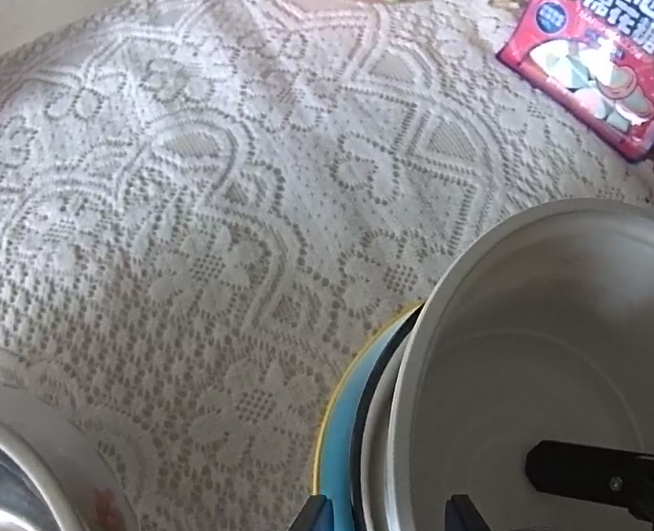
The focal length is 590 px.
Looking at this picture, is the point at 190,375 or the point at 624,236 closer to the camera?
the point at 624,236

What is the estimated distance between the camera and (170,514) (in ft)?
0.760

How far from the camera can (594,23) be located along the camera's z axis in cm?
32.0

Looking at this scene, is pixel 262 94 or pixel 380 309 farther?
pixel 262 94

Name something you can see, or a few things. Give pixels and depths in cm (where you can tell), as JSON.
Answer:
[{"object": "blue plate", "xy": [343, 415], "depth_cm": 18.2}, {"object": "lace cloth", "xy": [134, 163]}]

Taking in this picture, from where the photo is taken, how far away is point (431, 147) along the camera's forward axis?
335 mm

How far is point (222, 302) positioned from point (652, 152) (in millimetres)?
277

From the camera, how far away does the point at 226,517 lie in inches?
9.11

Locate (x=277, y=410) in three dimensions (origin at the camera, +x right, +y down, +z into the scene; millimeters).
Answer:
(-23, 64, 256)

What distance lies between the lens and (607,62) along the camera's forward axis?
12.72 inches

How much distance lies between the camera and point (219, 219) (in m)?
0.308

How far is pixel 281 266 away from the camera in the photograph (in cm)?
29.3

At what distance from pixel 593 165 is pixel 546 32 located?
3.80 inches

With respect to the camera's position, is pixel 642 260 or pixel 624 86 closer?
pixel 642 260

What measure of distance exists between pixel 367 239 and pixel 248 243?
6.0cm

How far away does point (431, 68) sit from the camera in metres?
0.366

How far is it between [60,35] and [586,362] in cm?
42.5

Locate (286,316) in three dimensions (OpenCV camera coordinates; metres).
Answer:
(-0.019, 0.024, 0.281)
